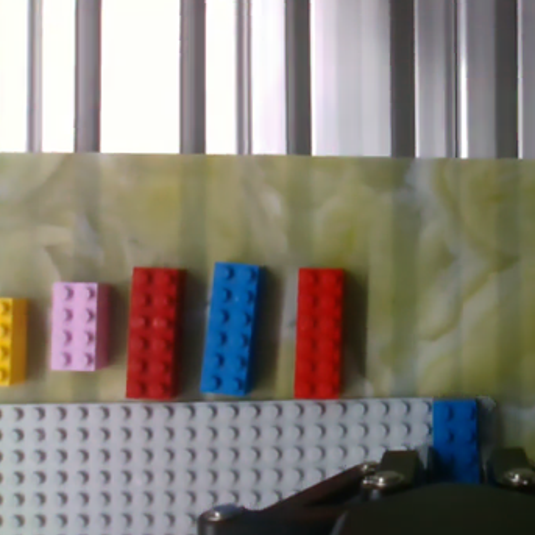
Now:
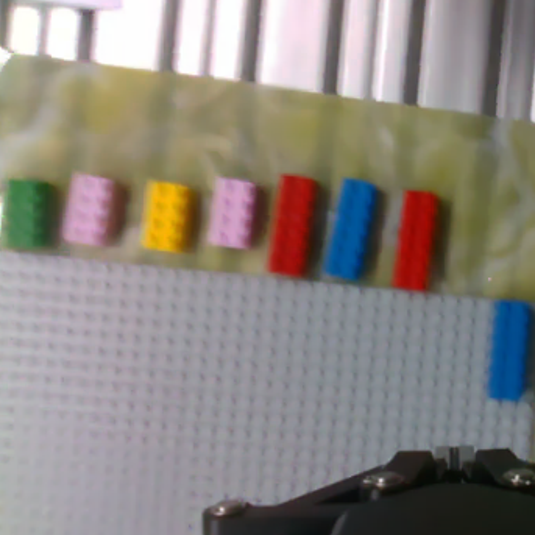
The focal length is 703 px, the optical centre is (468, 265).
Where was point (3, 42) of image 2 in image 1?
out of view
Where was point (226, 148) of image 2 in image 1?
[67, 241]
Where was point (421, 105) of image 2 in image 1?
[315, 154]
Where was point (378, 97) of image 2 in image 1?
[257, 150]
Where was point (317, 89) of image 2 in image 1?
[179, 152]
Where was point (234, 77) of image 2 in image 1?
[72, 150]
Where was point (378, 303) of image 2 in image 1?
[279, 420]
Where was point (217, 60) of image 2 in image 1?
[45, 129]
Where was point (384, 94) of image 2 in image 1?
[265, 146]
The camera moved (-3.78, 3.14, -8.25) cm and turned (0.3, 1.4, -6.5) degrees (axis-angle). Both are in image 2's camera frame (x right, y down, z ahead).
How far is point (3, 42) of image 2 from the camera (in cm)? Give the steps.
Same point in image 1: out of view, so can't triangulate
Estimated depth ~ 34.0 cm
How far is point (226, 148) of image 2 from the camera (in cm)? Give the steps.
Same point in image 1: (67, 241)
Lens distortion: small
With the camera's turn undone = (67, 241) rotated by (-0.3, -1.4, 6.5) degrees = (49, 198)
Parallax in x = 49 - 226 = -177 px
Pixels from centre = 49 - 468 = -419 px
Depth = (focal length * move right - pixels from centre * move ahead) / parallax = (703 * (-3.78) - (-419) * (-8.25)) / (-177) = (-2657.34 - 3456.75) / (-177) = -6114.09 / (-177) = 34.5 cm
